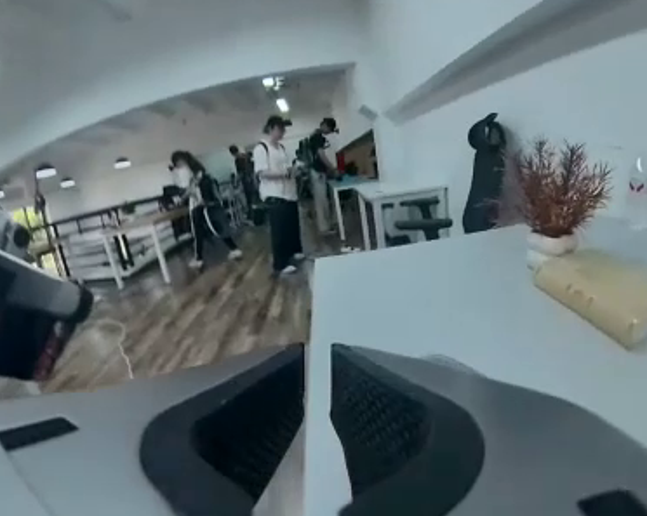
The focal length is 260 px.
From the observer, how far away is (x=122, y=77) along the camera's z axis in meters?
2.161

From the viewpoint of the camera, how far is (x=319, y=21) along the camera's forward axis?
213.4cm

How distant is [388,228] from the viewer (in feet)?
6.275

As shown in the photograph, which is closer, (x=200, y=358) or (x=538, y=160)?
(x=538, y=160)

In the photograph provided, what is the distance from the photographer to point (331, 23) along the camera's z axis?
7.058 ft

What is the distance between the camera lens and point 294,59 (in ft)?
7.460

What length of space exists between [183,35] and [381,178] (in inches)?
110.13

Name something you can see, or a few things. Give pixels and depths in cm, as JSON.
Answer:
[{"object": "dried plant", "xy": [557, 191], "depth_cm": 36.5}]

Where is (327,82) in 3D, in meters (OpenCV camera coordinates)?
(0.070, -2.523, 3.286)

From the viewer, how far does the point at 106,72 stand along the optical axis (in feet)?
6.921

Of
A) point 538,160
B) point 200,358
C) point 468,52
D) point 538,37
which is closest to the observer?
point 538,160

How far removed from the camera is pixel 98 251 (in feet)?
10.766

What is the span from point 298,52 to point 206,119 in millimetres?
2019

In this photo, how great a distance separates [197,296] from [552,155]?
2.665 metres

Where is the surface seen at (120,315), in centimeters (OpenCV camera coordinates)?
(-190.8, 59.8, 214.2)

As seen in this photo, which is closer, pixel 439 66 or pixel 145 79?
pixel 439 66

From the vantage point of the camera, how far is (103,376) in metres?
1.363

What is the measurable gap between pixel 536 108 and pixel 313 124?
3.424 m
